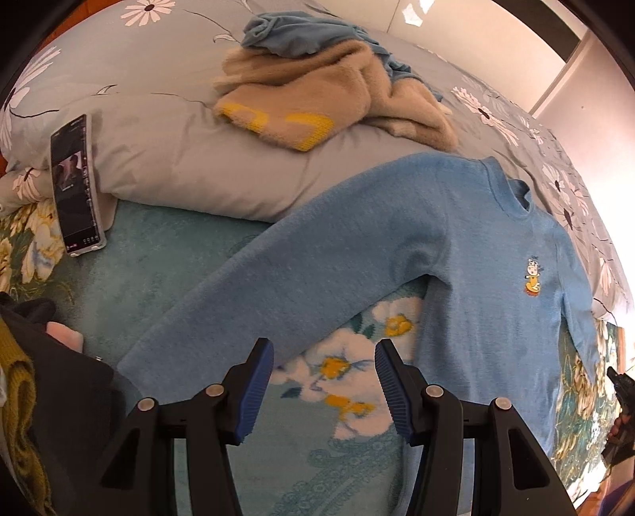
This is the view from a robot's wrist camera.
For point (158, 346) and point (347, 135), which is farther from the camera?
Point (347, 135)
what depth is point (272, 315) at
20 centimeters
depth of point (223, 416)
6 centimeters
